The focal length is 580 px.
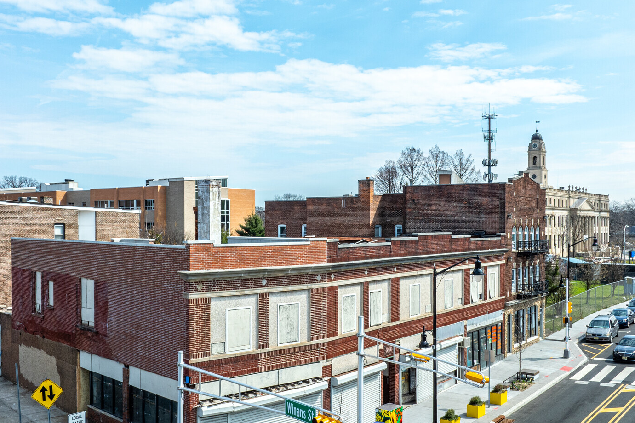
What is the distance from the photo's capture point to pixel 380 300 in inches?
1130

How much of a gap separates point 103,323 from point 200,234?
6036mm

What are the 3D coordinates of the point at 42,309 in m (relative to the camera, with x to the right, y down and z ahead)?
(-14.29, 5.11, 29.84)

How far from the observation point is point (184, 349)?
20.4m

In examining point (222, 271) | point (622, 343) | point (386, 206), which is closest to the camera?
point (222, 271)

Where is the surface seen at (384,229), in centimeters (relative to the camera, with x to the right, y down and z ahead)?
(621, 170, 5411)

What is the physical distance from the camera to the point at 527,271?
4538 cm

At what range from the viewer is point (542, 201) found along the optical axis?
4966 centimetres

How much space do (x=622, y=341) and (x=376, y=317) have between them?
2292 centimetres

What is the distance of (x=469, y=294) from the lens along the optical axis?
3665cm

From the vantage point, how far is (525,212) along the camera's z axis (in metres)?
45.8

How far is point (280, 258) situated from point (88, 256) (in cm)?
937

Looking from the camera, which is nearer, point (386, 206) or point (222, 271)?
point (222, 271)

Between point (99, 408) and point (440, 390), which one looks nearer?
point (99, 408)

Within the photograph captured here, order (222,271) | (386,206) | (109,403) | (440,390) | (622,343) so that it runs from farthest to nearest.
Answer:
(386,206)
(622,343)
(440,390)
(109,403)
(222,271)

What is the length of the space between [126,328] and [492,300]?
83.3 ft

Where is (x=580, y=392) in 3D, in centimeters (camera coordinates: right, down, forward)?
(1488, 1028, 3246)

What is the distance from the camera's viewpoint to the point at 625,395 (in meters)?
31.9

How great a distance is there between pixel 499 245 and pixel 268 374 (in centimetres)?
2379

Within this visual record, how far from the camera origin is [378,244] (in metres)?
28.6

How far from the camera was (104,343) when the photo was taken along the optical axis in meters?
25.0

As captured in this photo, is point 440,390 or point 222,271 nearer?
point 222,271

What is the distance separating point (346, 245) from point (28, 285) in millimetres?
17687
